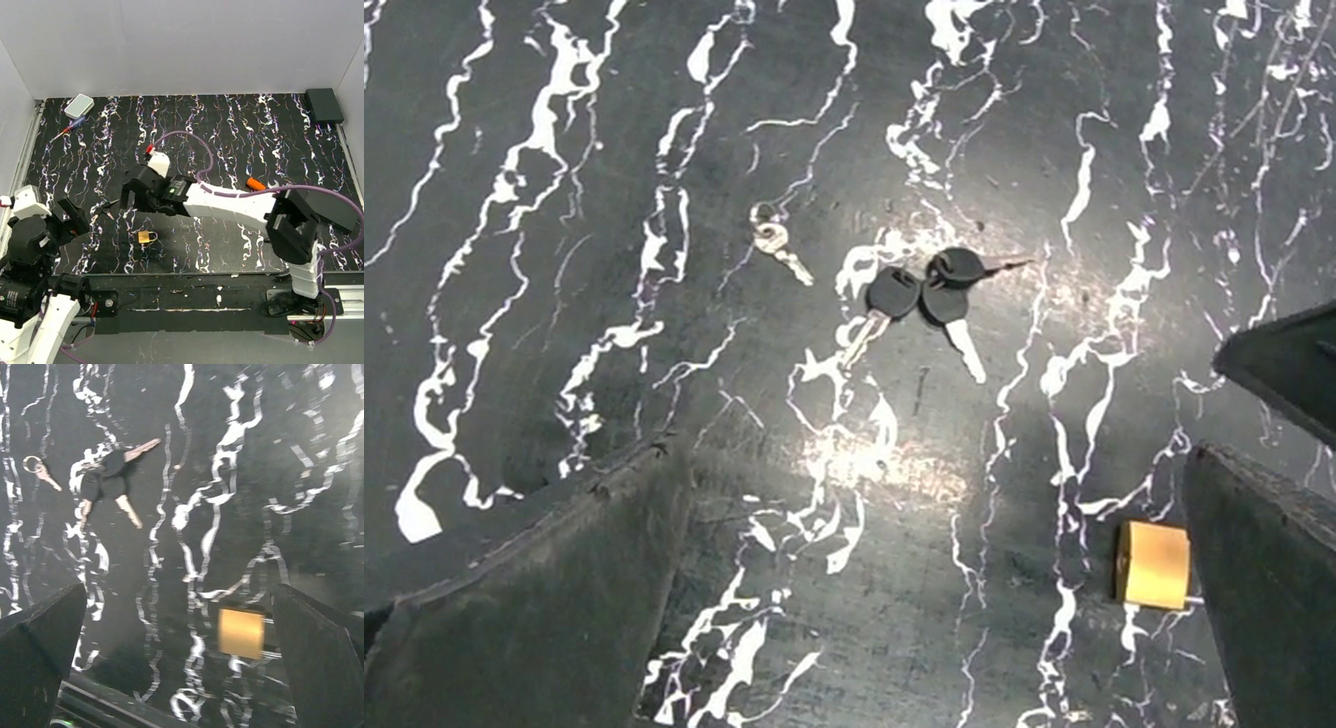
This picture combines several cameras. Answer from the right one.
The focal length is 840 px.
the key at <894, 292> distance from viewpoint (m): 0.385
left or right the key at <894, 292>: left
